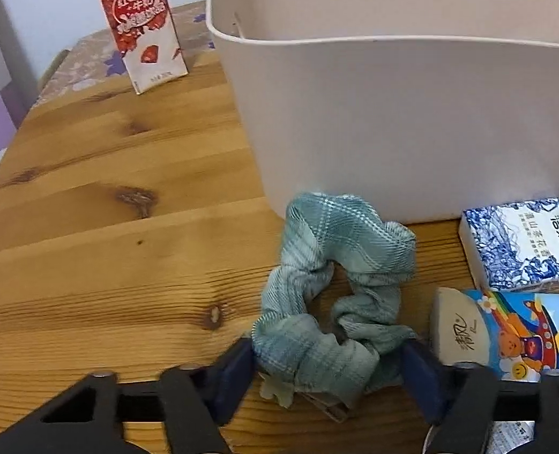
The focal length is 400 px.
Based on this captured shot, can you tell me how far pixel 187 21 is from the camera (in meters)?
0.456

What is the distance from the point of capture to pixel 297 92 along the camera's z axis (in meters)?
0.131

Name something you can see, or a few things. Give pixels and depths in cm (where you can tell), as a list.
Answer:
- wooden bench (89,201): 26.6 cm
- red milk carton (140,19): 29.8 cm
- blue-and-white patterned box (523,244): 16.6 cm
- beige storage bin (438,115): 13.6 cm
- green plaid scrunchie (336,297)
- cartoon bear tissue pack (518,335): 14.0 cm

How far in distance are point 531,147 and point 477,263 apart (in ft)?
0.203

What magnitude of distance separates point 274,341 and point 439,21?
29.3 centimetres

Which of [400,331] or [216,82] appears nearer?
[400,331]

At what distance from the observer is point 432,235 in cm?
20.3

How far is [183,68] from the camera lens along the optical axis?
34.9cm

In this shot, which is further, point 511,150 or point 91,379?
point 511,150

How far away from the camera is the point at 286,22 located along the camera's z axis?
28.4cm

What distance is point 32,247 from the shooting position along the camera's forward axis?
0.818 ft

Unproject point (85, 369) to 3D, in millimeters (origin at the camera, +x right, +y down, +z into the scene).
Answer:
(-106, 73, 186)

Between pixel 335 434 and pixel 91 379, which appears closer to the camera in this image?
pixel 91 379

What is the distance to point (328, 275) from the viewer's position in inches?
6.57

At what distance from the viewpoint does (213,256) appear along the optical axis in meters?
0.218

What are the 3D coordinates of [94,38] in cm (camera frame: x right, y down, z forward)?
(-28.0, -27.7, 49.8)

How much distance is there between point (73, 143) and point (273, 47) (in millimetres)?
273

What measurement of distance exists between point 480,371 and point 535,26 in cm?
33.7
